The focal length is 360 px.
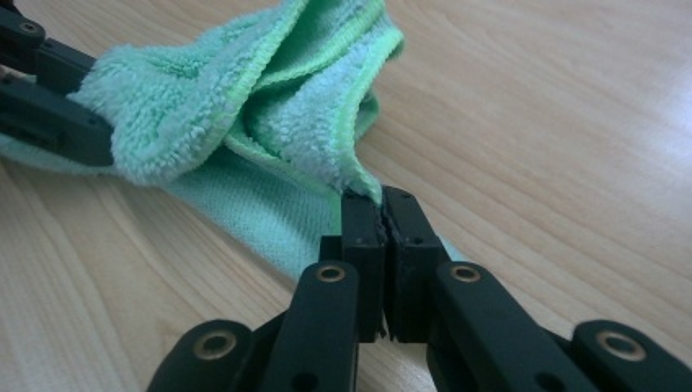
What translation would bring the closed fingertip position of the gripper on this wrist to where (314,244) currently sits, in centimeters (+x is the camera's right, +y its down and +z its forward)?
(-1.9, 1.0, 0.9)

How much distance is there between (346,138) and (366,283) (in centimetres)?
4.2

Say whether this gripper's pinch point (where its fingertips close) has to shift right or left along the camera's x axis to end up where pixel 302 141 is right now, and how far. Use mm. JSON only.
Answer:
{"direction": "left", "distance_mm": 22}

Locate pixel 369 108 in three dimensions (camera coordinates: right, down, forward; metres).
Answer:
(0.012, -0.042, 0.173)

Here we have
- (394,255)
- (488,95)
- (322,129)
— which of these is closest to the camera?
(394,255)

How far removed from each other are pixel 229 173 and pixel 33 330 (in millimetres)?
86

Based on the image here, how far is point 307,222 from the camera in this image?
0.130 meters

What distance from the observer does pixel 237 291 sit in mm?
127

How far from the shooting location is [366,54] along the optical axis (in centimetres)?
11.9

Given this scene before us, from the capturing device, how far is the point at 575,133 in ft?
0.540

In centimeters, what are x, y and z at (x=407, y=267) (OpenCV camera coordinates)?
(1.3, 1.5, 7.6)

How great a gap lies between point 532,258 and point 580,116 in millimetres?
87

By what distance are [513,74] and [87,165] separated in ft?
0.690

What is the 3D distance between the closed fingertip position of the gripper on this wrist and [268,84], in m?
0.058

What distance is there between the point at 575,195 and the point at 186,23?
26.0cm

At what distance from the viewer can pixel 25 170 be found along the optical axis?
17.0 centimetres

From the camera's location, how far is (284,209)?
136 millimetres

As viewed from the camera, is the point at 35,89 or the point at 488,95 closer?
the point at 35,89

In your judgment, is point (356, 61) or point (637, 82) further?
point (637, 82)

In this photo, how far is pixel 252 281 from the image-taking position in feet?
0.423

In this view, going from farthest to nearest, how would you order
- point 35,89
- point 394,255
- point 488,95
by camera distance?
1. point 488,95
2. point 35,89
3. point 394,255

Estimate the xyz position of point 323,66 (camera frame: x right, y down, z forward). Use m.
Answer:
(-0.007, -0.044, 0.121)

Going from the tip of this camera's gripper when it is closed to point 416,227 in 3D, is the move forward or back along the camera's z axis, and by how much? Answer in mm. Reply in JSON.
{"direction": "back", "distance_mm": 28}

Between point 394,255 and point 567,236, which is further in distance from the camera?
point 567,236

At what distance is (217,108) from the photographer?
0.101 metres

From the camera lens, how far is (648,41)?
8.09 inches

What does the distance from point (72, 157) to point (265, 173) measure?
0.074m
